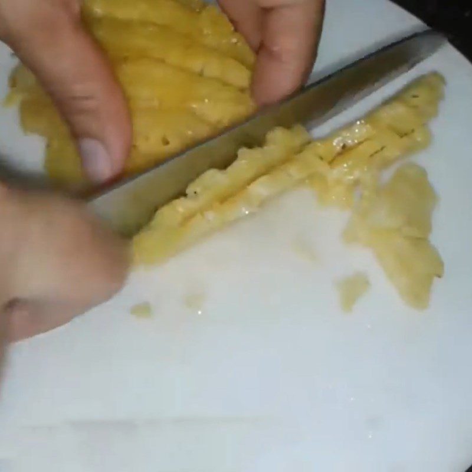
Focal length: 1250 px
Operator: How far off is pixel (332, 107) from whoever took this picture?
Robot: 41.9 cm.
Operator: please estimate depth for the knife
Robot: 40.7 cm.
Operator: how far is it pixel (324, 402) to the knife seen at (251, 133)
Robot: 9.3 cm.
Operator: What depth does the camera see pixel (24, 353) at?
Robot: 37.7 cm.
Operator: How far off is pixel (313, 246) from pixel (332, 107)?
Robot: 5.3 cm.
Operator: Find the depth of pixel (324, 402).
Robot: 37.2 cm.
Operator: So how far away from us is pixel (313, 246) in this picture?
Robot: 39.5 cm.
